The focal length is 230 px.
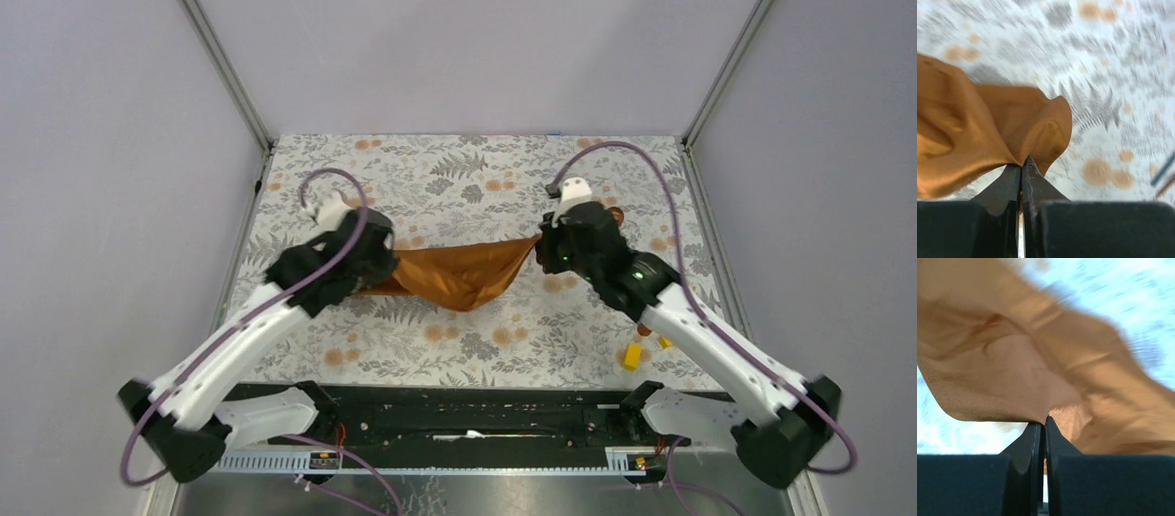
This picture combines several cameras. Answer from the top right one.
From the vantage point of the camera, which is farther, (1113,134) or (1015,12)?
(1015,12)

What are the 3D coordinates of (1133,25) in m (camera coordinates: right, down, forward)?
(0.163, -0.194, 0.454)

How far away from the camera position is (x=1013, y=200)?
0.258 feet

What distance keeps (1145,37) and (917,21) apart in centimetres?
48.1

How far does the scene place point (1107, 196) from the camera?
377 millimetres

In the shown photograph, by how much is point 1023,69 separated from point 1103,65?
5.84 inches

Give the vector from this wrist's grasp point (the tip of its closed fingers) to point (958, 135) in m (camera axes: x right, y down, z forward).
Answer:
(-0.055, -0.015, 0.033)

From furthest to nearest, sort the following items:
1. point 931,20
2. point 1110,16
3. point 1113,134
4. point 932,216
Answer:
point 931,20, point 1110,16, point 1113,134, point 932,216

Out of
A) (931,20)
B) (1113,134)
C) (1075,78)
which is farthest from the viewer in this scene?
(931,20)

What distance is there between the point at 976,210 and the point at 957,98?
17.0 cm

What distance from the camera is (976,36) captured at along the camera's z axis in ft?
1.56

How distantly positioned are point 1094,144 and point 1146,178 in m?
0.09

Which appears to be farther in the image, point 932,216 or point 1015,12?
point 1015,12

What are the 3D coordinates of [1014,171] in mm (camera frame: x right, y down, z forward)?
(-15, 20, 111)

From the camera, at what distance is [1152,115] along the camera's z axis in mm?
406

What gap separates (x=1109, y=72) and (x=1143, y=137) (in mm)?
129

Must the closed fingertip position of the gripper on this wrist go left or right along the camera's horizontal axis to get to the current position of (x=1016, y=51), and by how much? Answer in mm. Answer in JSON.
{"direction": "left", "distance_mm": 44}

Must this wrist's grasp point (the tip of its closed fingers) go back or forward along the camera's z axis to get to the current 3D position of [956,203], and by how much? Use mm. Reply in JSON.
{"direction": "back", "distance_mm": 116}

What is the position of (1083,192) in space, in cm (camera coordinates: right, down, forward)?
(5.9, 10.2, 38.2)

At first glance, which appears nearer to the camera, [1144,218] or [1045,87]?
[1144,218]

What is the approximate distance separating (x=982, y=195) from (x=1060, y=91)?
36.5cm

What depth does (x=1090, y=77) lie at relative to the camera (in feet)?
1.42

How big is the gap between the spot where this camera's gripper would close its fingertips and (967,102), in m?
0.07

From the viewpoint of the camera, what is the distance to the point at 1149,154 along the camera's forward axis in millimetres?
390

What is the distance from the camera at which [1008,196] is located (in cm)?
8.1

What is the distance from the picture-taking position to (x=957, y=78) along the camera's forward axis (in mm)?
187

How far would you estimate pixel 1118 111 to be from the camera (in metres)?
0.41
